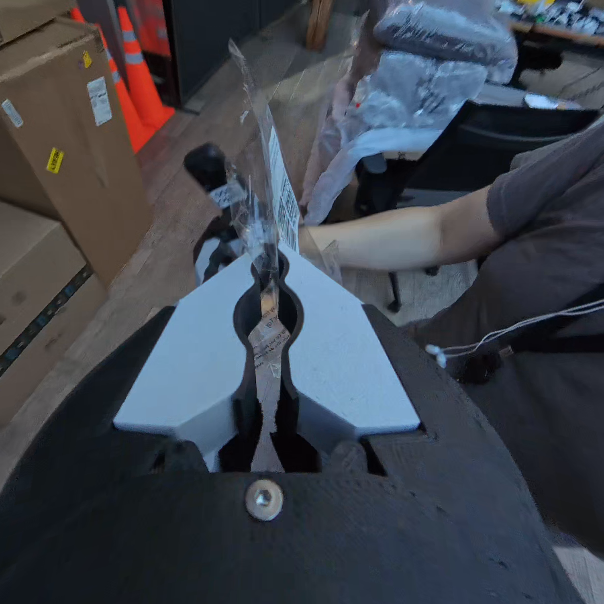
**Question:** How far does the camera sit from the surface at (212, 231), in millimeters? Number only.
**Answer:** 368

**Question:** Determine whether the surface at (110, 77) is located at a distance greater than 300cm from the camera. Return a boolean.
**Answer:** False

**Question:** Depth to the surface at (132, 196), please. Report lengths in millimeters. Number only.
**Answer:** 1543

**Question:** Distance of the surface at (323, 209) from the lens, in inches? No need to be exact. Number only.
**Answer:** 60

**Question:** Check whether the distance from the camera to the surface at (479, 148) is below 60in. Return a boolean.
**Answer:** True

